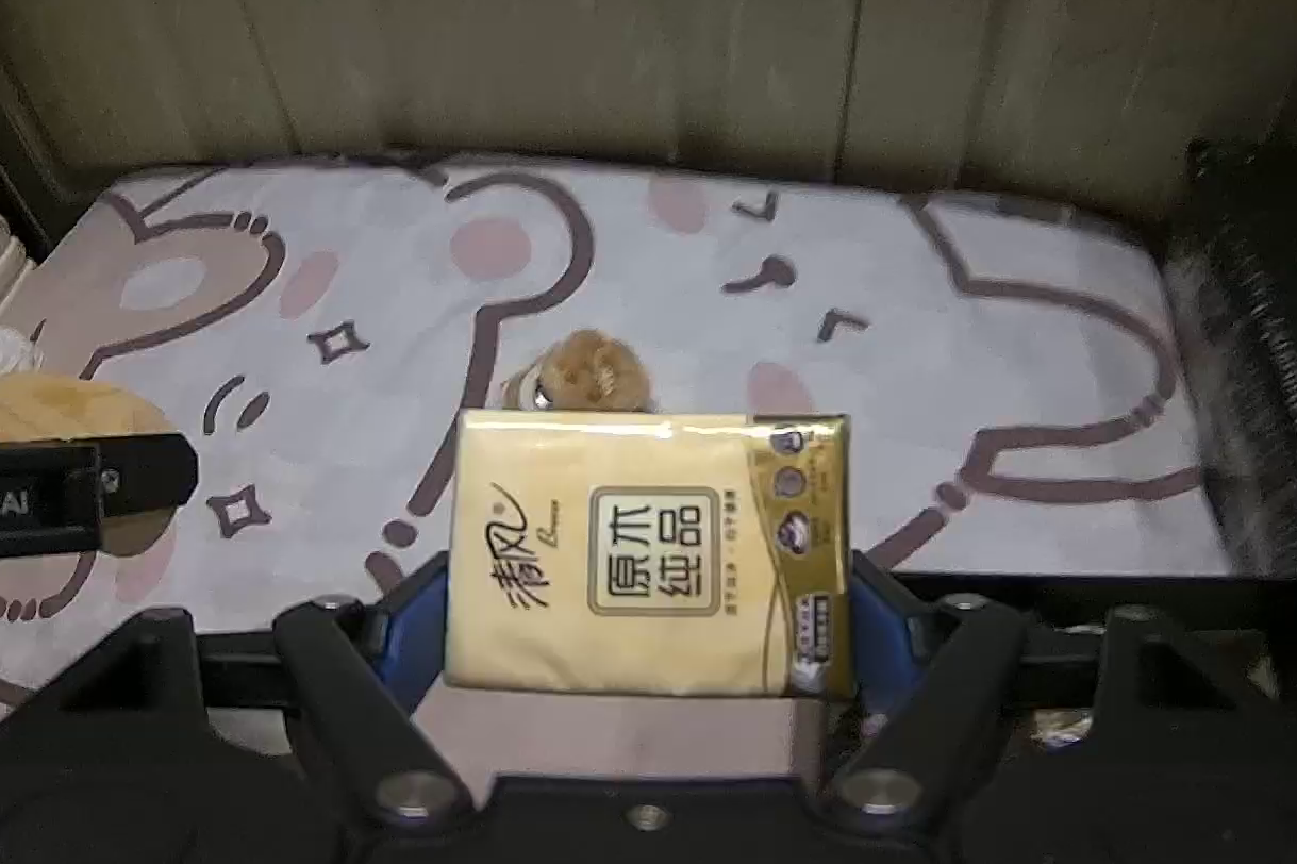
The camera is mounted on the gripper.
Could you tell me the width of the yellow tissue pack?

approximately 4.7 centimetres

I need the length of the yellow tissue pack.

approximately 6.6 centimetres

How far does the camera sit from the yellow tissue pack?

approximately 12.7 centimetres

